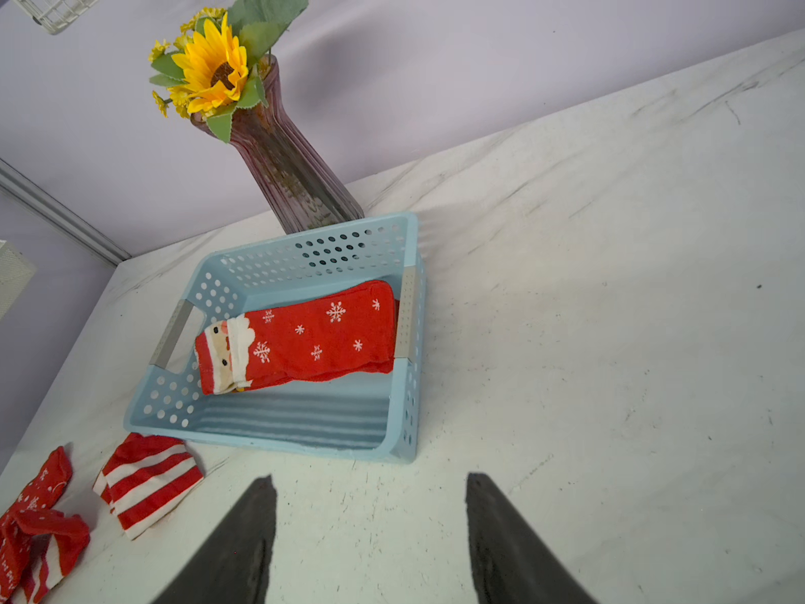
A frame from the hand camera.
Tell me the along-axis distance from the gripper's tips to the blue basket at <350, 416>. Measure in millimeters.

To be level with the blue basket at <350, 416>, the gripper must still advance 189 millimeters.

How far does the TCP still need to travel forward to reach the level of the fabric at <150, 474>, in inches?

Projected onto the approach axis, the distance from the fingertips to the fabric at <150, 474> comes to 7.1 inches.

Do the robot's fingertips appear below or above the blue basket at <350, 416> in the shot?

In the shot, the robot's fingertips are below the blue basket at <350, 416>.

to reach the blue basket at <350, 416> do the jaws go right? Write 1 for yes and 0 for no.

0

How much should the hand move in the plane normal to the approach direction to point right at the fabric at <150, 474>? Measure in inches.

To line the gripper up with the fabric at <150, 474> in its own frame, it should move 9.0 inches left and 9.0 inches down.

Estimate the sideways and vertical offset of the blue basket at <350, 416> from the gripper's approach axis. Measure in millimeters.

To center the blue basket at <350, 416> on the tool axis, the gripper moves 18 millimeters left and 158 millimeters down.

